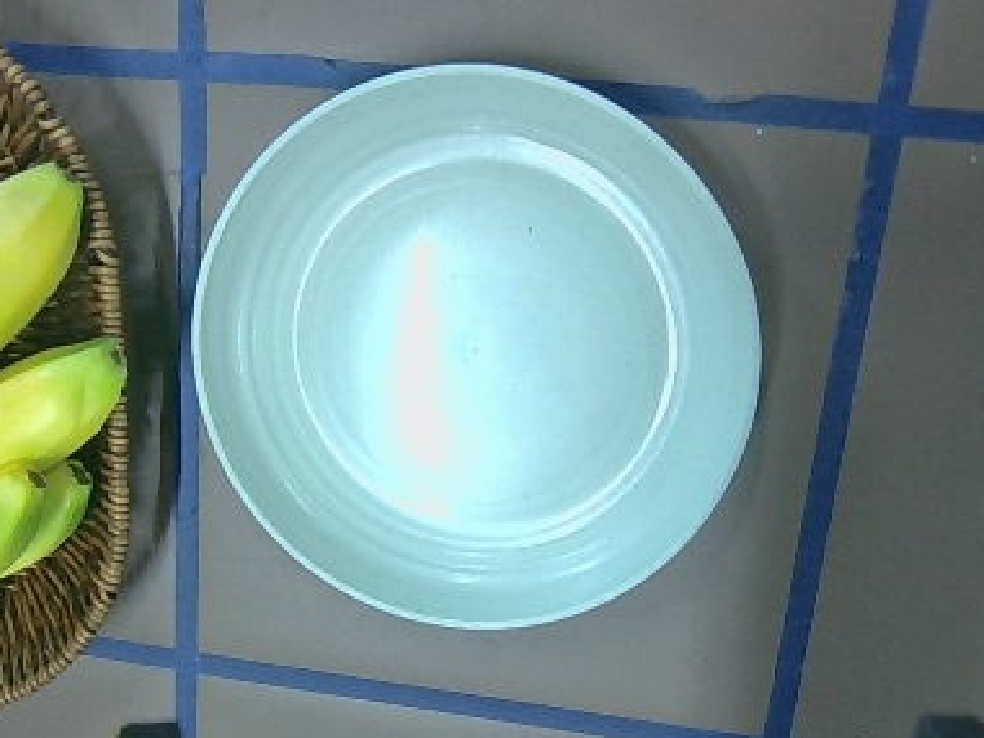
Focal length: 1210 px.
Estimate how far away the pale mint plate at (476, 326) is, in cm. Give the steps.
Real span ~ 19.5 cm
Edge pixels: (273, 144), (679, 549)
Apparent span = sqrt((679 - 273)**2 + (549 - 144)**2) = 573 px
Depth = focal length * real span / apparent span = 1210 * 19.5 / 573 = 41.2 cm
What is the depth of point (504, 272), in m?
0.420
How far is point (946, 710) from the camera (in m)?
0.448
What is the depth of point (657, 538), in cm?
42.4
